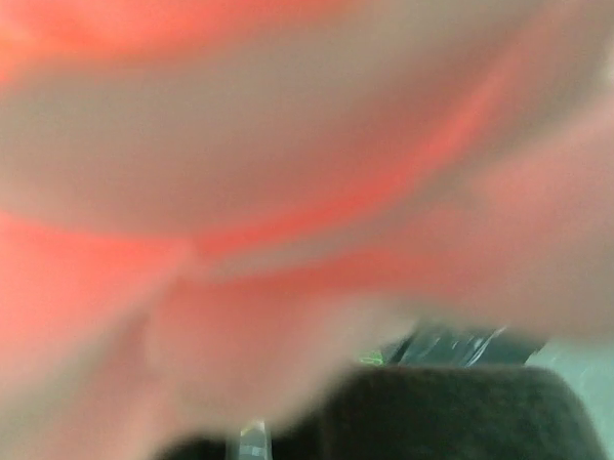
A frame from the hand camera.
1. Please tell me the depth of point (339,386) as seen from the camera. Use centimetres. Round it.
3 cm.
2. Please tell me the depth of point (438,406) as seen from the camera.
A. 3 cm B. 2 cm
A
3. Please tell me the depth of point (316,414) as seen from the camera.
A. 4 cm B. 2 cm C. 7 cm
A
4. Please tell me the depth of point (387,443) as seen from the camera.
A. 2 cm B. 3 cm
B
